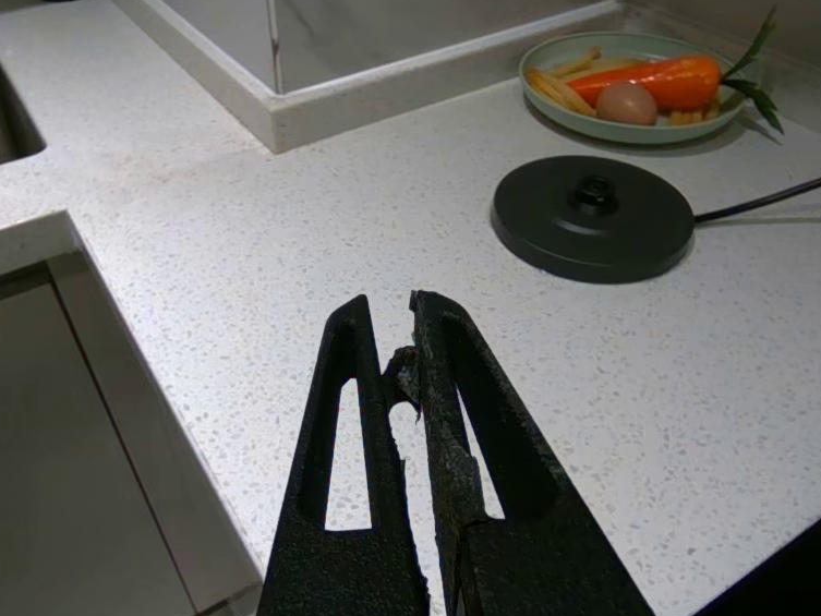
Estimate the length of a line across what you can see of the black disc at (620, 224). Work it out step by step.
Real size ≈ 14.0 cm
Opposite edges: (494, 199), (690, 239)
Size in pixels = √((690 - 494)² + (239 - 199)²) = 200 px
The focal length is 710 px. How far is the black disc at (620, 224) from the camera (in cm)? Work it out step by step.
Distance = focal length · real size / size in pixels = 710 · 14.0 / 200 = 49.7 cm
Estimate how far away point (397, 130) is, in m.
0.638
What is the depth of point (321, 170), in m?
0.592
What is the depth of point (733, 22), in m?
0.668
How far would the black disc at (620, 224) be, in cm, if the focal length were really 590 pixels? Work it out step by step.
Distance = focal length · real size / size in pixels = 590 · 14.0 / 200 = 41.3 cm
